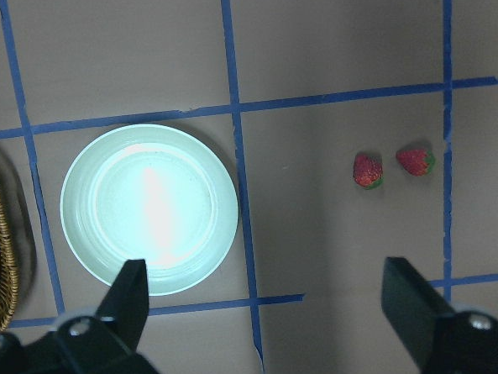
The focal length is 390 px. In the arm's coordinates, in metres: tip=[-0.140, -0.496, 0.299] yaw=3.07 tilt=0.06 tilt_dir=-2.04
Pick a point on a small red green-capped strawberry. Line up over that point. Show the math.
Small red green-capped strawberry: at (366, 171)
Where the gripper would land: (245, 170)
Error right in the picture ≈ 0.131 m
Error up in the picture ≈ -0.001 m
Picture right, in the arm's axes = (cos(yaw), sin(yaw)) = (cos(3.07), sin(3.07)) = (-0.997, 0.072)
Picture up, in the arm's axes = (-sin(yaw), cos(yaw)) = (-0.072, -0.997)
Move = error right × picture right + error up × picture up = 0.131 × (-0.997, 0.072) + (-0.001) × (-0.072, -0.997) = (-0.131, 0.010) m
Goal = tip + move = (-0.140, -0.496) + (-0.131, 0.010) = (-0.271, -0.486) m
Length of the move = √((-0.131)² + 0.010²) = 0.131 m
Lined up before moving (within 0.02 m)? 0.131 ≥ 0.02, so no
